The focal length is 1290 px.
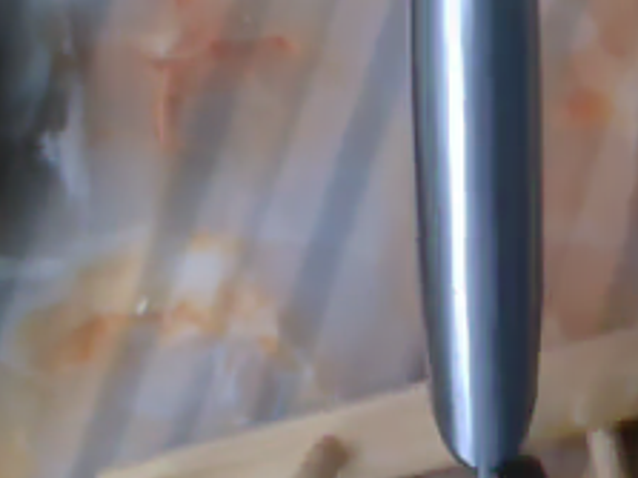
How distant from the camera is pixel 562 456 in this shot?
0.34 metres

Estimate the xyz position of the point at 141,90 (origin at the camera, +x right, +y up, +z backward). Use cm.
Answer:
(-4.7, 4.0, -35.6)

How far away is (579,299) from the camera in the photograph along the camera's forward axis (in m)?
0.34

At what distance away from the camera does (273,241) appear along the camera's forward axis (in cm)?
35.1

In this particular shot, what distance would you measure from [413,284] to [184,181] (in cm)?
6.7

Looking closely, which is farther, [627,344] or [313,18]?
[313,18]

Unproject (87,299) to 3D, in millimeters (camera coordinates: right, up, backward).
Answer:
(-61, -16, -361)

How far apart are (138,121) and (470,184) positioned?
0.713 ft

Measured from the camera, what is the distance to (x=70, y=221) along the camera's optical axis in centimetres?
36.1

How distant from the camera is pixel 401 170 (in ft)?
1.13

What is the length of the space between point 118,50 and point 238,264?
0.216 ft

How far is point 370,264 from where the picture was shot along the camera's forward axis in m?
0.35

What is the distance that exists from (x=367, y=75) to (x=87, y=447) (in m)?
0.12

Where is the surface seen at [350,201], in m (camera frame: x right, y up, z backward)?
(0.008, 0.010, -0.347)

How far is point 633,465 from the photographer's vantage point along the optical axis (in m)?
0.34

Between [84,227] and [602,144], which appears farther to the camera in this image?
[84,227]

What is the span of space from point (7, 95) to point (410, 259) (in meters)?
0.12

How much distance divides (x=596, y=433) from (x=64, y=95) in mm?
167

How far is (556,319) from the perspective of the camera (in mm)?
339

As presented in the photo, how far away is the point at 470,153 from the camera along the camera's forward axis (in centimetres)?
15.0
